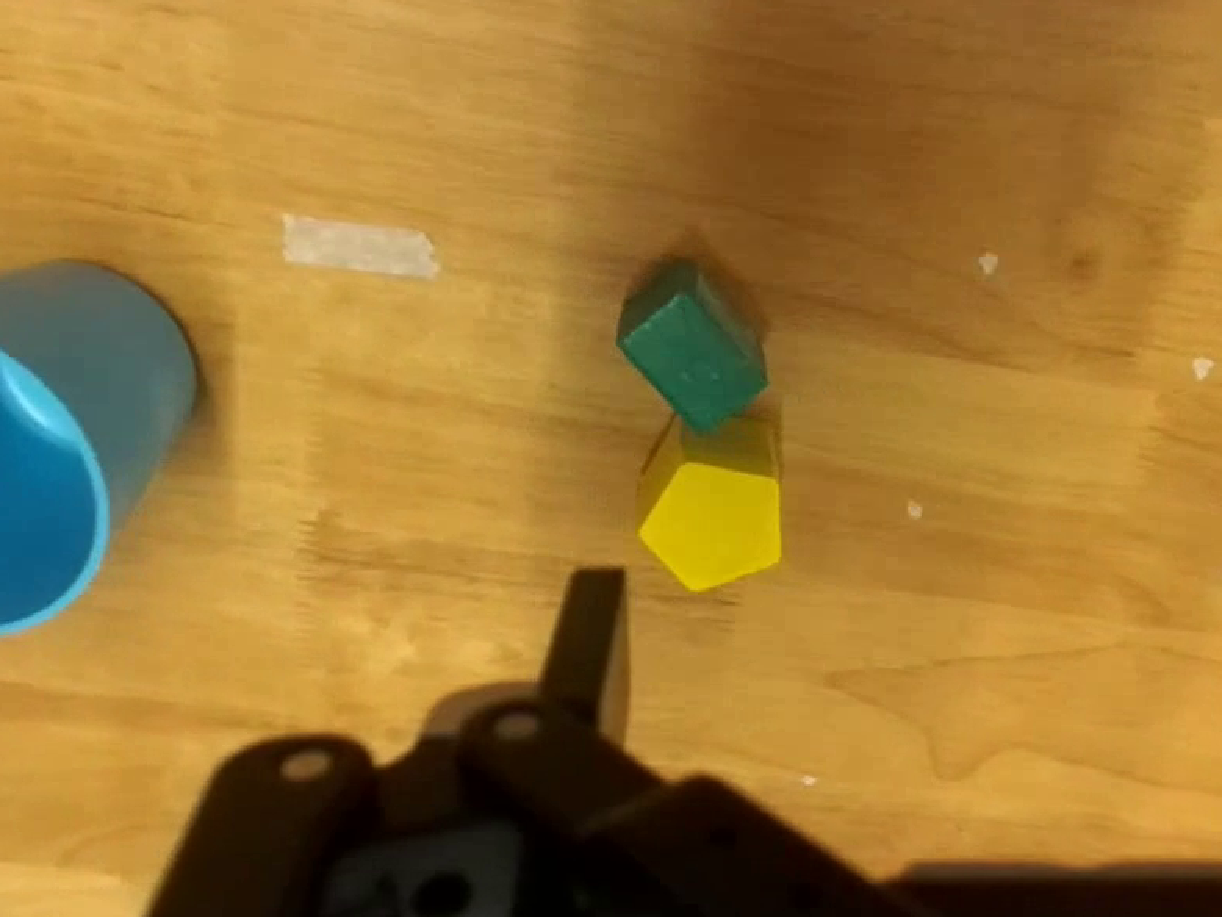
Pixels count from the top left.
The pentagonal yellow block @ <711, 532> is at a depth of 300 mm.
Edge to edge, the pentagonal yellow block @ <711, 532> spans 37 mm.
